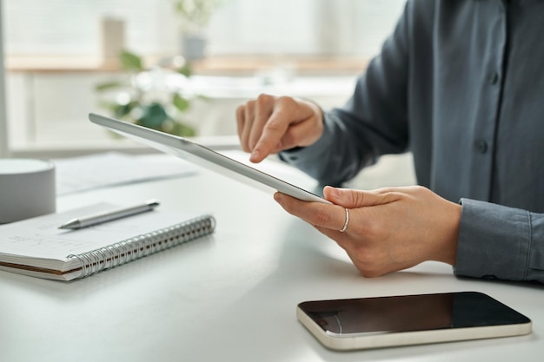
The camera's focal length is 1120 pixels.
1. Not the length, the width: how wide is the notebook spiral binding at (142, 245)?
1.6 centimetres
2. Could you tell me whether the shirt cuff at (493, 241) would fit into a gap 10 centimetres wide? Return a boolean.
True
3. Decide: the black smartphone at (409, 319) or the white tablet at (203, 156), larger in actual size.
The white tablet
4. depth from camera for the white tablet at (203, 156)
82.7 centimetres
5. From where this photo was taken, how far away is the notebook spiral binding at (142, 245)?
92.7 centimetres
